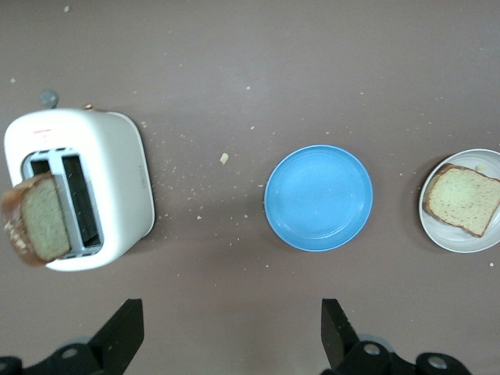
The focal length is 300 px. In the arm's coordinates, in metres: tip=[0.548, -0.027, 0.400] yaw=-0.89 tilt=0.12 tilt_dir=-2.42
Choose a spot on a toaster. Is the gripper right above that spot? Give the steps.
Toaster: at (118, 187)
Spot straight below the gripper: (245, 179)
Offset right in the image ≈ -0.176 m
Offset up in the image ≈ 0.018 m (as if seen from straight overhead; perspective puts the point's pixel below the landing spot)
Image right, in the arm's axes = (cos(yaw), sin(yaw)) = (cos(-0.89), sin(-0.89)) = (0.629, -0.777)
Image up, in the arm's axes = (-sin(yaw), cos(yaw)) = (0.777, 0.629)
Move = offset right × image right + offset up × image up = -0.176 × (0.629, -0.777) + 0.018 × (0.777, 0.629) = (-0.097, 0.148) m
Target = tip + move = (0.548, -0.027) + (-0.097, 0.148) = (0.451, 0.121) m
Length of the move = √((-0.097)² + 0.148²) = 0.177 m
Lined up (within 0.02 m)? 0.177 ≥ 0.02, so no
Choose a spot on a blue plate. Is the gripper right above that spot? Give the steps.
Blue plate: at (319, 196)
Spot straight below the gripper: (245, 179)
Offset right in the image ≈ 0.137 m
Offset up in the image ≈ -0.035 m
Image right, in the arm's axes = (cos(yaw), sin(yaw)) = (cos(-0.89), sin(-0.89)) = (0.629, -0.777)
Image up, in the arm's axes = (-sin(yaw), cos(yaw)) = (0.777, 0.629)
Move = offset right × image right + offset up × image up = 0.137 × (0.629, -0.777) + (-0.035) × (0.777, 0.629) = (0.059, -0.128) m
Target = tip + move = (0.548, -0.027) + (0.059, -0.128) = (0.607, -0.155) m
Length of the move = √(0.059² + (-0.128)²) = 0.141 m
Lined up (within 0.02 m)? 0.141 ≥ 0.02, so no
